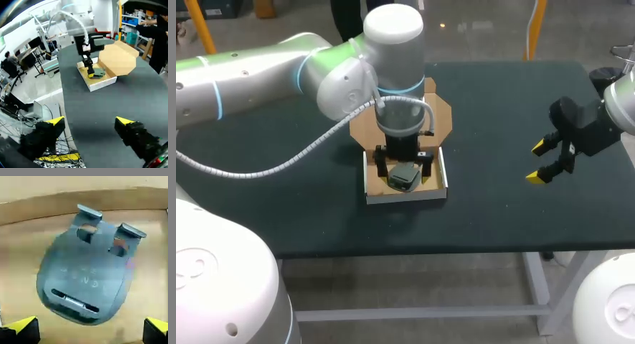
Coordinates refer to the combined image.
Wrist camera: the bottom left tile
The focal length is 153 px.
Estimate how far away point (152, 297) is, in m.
0.137
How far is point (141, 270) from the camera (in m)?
0.137
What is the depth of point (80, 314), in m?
0.128
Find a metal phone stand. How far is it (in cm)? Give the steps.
Position in the image: (86, 275)
Edge pixels: (47, 249), (130, 286)
Apparent size = √((130 - 47)² + (286 - 249)²) = 91 px
Physical size ≈ 7.8 cm
Depth = focal length · physical size / apparent size = 153 · 7.8 / 91 = 13.1 cm
